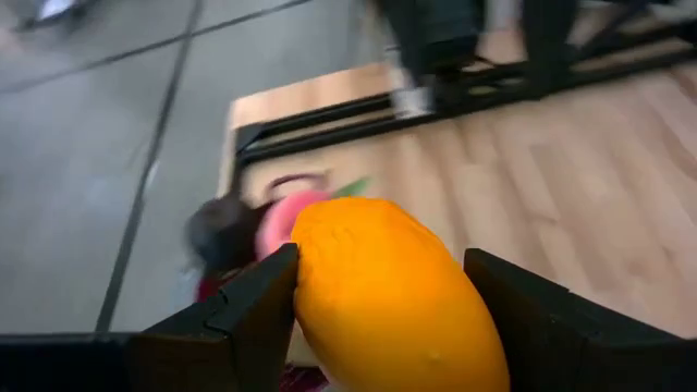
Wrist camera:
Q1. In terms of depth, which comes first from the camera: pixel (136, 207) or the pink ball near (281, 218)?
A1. pink ball near (281, 218)

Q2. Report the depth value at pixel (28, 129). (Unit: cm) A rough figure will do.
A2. 248

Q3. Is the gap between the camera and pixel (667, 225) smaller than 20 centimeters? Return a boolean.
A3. false

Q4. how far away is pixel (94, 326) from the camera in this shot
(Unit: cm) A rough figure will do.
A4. 154

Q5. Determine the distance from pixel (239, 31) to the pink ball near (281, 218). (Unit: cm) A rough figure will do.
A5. 265

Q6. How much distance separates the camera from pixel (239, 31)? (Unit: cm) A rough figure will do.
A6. 248

